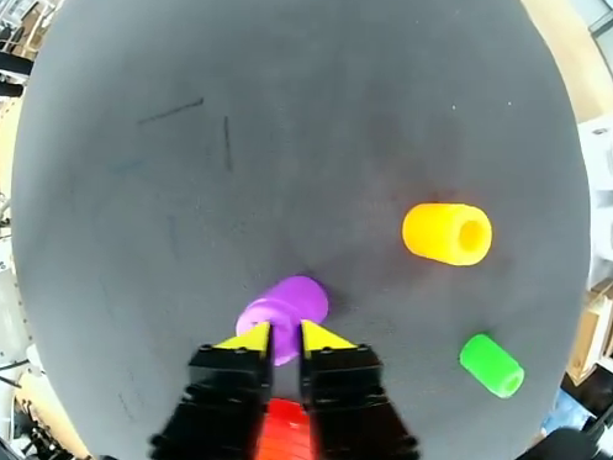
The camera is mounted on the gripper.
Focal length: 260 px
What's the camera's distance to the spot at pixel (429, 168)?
The spot at pixel (429, 168) sits about 14.5 centimetres away.
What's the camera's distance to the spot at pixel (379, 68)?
The spot at pixel (379, 68) sits about 14.2 centimetres away.
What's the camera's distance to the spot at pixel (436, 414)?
The spot at pixel (436, 414) sits about 15.4 centimetres away.
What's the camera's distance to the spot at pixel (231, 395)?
The spot at pixel (231, 395) sits about 6.5 centimetres away.
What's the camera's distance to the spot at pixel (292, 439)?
The spot at pixel (292, 439) sits about 13.8 centimetres away.
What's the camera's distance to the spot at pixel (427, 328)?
The spot at pixel (427, 328) sits about 15.1 centimetres away.
